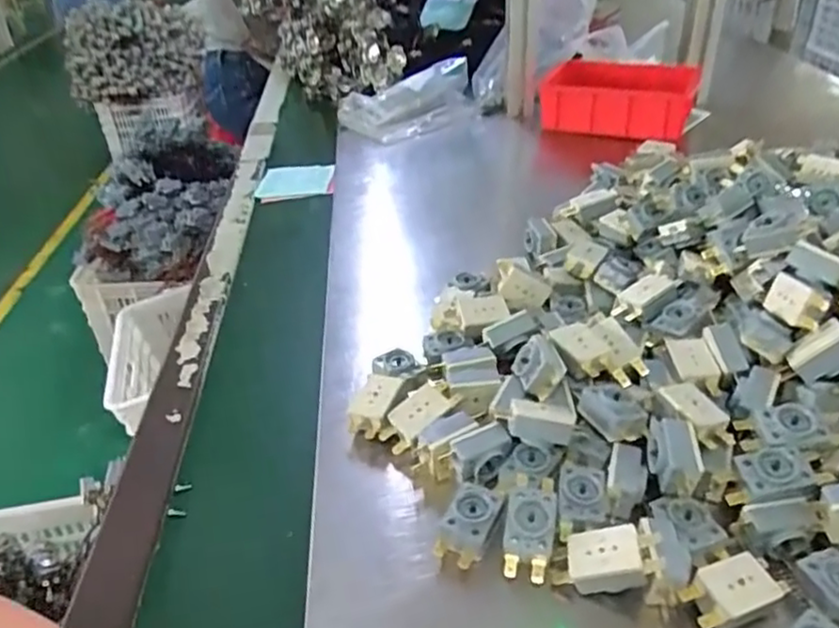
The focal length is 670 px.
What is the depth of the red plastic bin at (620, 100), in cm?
92.0
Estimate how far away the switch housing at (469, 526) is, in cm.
38.1
